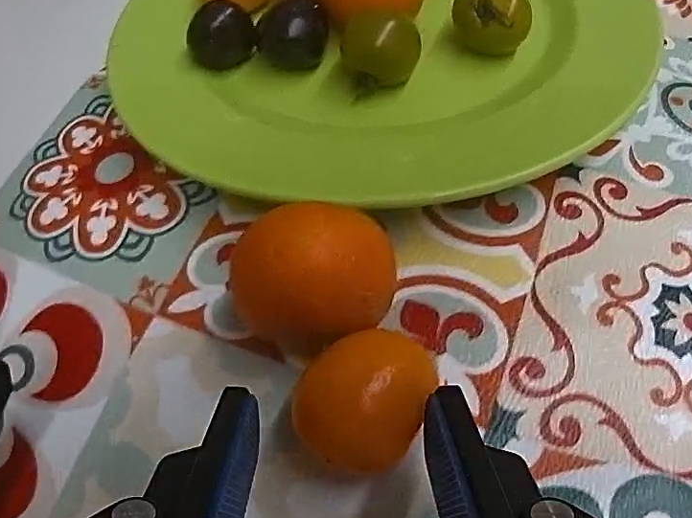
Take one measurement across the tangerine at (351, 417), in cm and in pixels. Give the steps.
Real span ≈ 3.4 cm
Edge pixels: (327, 468), (395, 331)
Span in the image = √((395 − 327)² + (468 − 331)²) = 153 px
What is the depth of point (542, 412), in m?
0.138
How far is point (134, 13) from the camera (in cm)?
22.8
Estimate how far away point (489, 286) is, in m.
0.160
